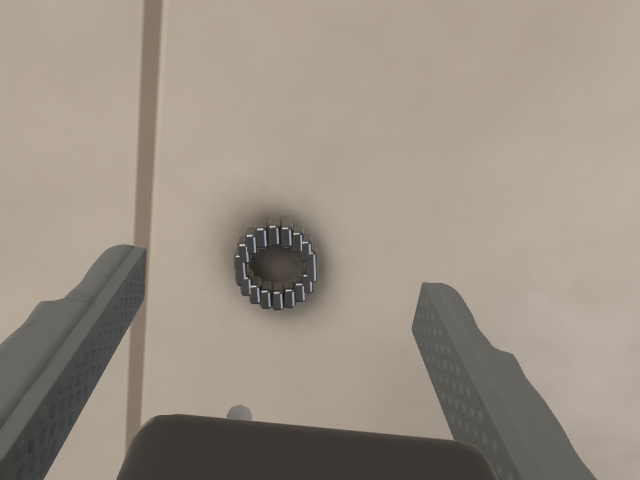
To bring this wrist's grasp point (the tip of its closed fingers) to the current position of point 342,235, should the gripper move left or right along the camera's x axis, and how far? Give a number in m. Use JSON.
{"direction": "right", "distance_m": 0.021}

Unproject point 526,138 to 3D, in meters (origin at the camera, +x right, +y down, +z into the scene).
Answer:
(0.086, -0.042, 0.234)

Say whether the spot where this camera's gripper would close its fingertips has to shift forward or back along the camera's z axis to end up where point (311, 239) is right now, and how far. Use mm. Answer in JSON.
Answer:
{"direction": "forward", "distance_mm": 66}

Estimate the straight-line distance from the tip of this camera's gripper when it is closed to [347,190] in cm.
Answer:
8.3

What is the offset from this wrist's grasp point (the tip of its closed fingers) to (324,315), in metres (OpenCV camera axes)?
(0.013, 0.020, 0.092)

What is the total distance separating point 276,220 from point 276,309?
39 mm

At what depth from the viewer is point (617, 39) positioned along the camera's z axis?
222 millimetres

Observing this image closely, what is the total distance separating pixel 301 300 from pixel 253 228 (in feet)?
0.121

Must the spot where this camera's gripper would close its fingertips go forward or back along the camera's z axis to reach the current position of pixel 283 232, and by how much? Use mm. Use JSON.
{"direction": "forward", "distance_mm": 61}

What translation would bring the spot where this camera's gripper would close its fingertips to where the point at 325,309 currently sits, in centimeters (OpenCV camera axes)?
(1.3, 1.7, 9.1)

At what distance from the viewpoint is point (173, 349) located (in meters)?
0.262

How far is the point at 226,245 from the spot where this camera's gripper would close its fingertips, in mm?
84

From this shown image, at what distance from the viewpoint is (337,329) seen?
26.2cm

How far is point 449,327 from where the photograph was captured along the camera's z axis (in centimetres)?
14.2

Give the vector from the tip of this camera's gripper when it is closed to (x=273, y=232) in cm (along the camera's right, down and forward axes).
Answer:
(-0.8, -1.8, 6.0)

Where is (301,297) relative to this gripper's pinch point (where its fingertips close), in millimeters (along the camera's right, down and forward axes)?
(3, 10, 71)

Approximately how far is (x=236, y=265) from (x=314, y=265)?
0.106 ft

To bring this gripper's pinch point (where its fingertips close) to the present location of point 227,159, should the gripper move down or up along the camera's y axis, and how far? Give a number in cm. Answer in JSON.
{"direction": "up", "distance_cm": 4.8}

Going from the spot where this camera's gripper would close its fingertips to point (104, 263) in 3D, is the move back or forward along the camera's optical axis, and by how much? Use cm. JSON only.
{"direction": "back", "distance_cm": 2.2}

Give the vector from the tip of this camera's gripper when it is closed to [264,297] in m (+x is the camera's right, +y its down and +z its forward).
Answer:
(-0.013, 0.009, 0.071)
